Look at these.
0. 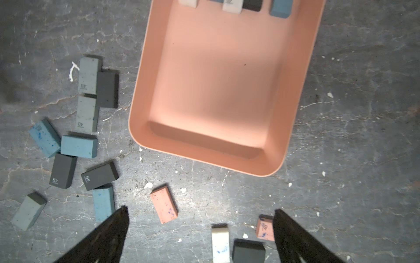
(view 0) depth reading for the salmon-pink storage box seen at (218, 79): 20.7 cm
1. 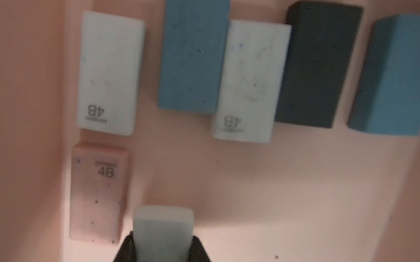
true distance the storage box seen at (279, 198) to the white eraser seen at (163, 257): 6.6 cm
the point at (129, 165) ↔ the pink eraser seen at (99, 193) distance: 1.9 cm
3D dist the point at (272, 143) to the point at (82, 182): 9.4 cm
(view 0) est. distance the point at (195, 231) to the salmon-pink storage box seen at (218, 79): 21.1 cm
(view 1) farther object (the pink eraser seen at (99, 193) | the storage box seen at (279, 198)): The storage box
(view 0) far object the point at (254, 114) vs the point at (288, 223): The point at (254, 114)
